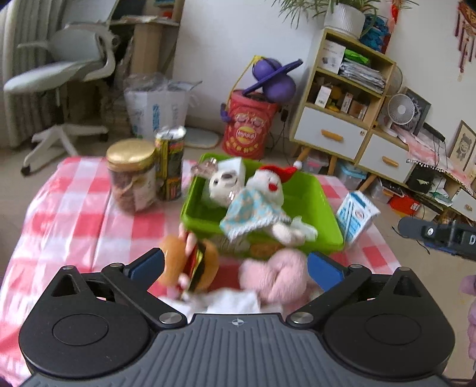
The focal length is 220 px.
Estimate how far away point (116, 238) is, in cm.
31.3
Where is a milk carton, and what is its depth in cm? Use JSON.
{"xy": [355, 217], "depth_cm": 35.7}
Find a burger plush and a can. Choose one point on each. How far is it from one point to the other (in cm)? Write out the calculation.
Burger plush: at (187, 266), depth ~ 24.1 cm
Can: at (171, 162), depth ~ 35.7 cm
Difference across the image ~ 14.9 cm
Depth difference = 35.7 - 24.1 = 11.6 cm
Straight-line distance = sqrt(difference across the image**2 + depth difference**2) = sqrt(14.9**2 + 11.6**2) = 18.9 cm
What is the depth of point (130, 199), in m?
0.336
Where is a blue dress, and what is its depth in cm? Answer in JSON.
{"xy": [250, 213], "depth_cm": 29.3}
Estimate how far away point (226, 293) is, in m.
0.251
